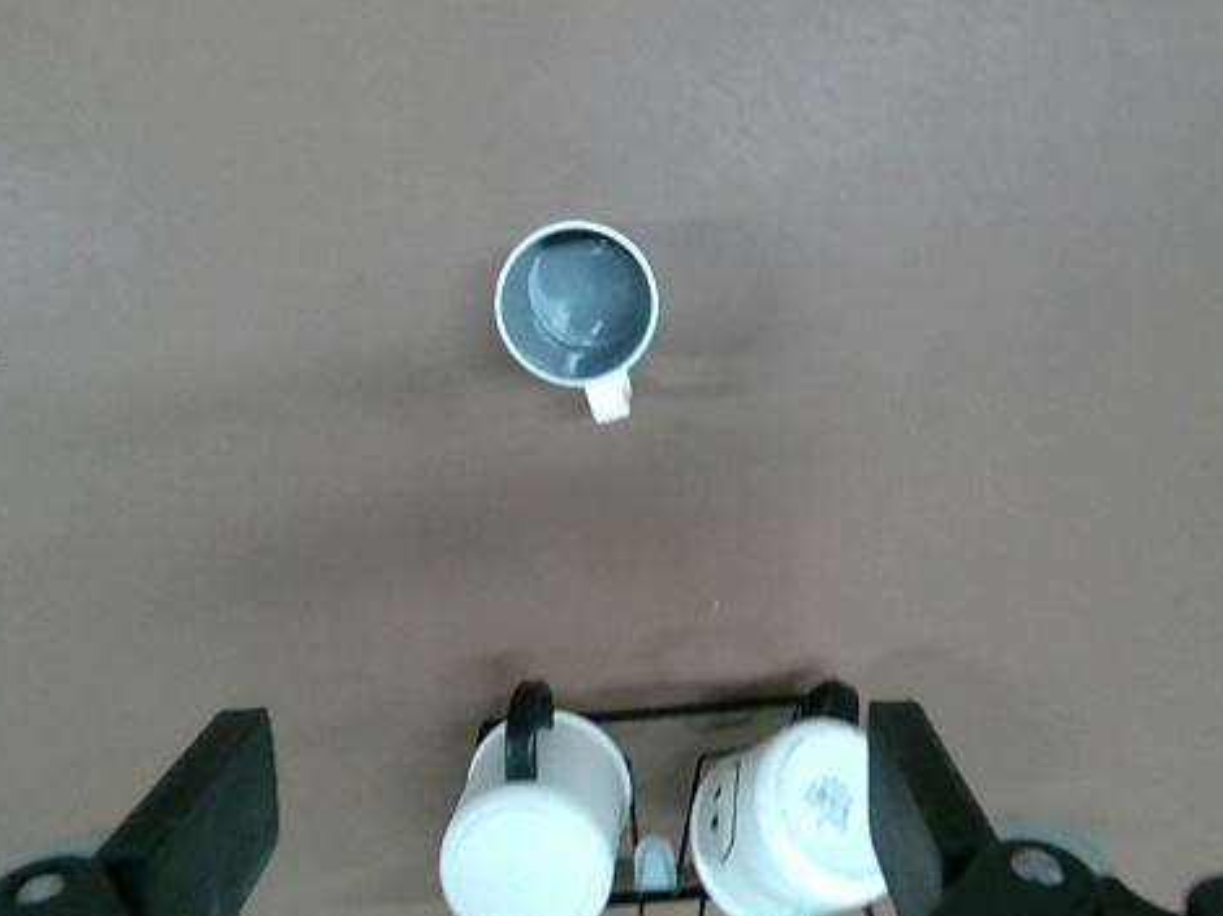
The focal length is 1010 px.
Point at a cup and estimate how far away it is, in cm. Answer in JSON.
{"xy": [532, 844], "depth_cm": 48.3}
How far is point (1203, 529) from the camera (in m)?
0.605
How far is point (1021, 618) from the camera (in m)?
0.618
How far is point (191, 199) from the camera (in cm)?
59.4
